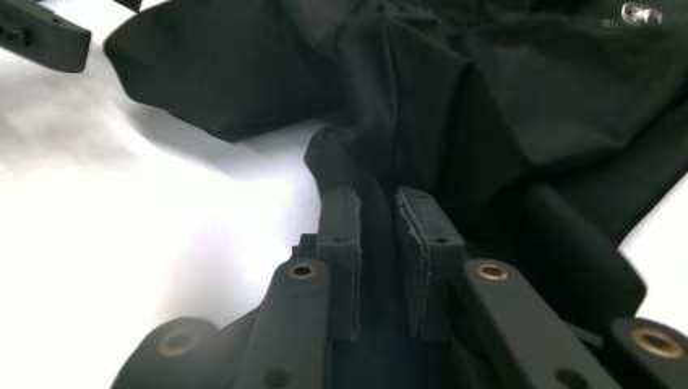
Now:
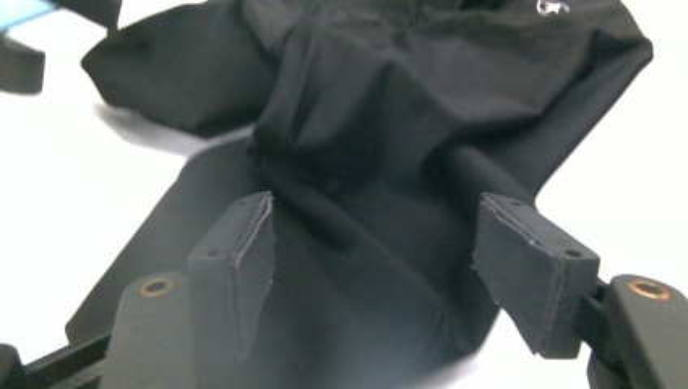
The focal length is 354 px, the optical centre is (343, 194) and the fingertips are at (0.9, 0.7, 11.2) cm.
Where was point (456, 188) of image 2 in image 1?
[523, 230]
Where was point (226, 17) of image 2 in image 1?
[263, 3]
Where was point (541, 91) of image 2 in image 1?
[626, 120]
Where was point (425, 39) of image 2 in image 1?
[488, 45]
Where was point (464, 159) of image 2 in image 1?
[536, 195]
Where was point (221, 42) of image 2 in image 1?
[257, 33]
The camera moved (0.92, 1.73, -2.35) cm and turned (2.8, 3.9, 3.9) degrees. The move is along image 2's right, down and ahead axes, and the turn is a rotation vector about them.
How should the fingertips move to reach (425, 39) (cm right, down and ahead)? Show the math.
Match in image 1: (488, 45)
Lens distortion: small
Corrected for the turn = (488, 45) rotated by (-2.8, -3.9, -3.9) degrees = (449, 60)
Disparity in x = 449 - 425 = 24 px
Pixels from centre = 449 - 343 = 106 px
Depth = (focal length · move right - pixels from centre · move ahead) / disparity = (354 · 0.92 - 106 · (-2.35)) / 24 = (325.68 - (-249.1)) / 24 = 574.78 / 24 = 23.9 cm
Right of the camera = (x - centre x) · depth / focal length = (425 - 343) · 23.9 / 354 = 5.5 cm
Down from the camera = (y - centre y) · depth / focal length = (39 - 194) · 23.9 / 354 = -10.5 cm
Offset = (right, down, depth) - fingertips = (5.5, -10.5, 23.9) - (0.9, 0.7, 11.2) = (4.6, -11.2, 12.7) cm
Would the fingertips close on that exact spot? no
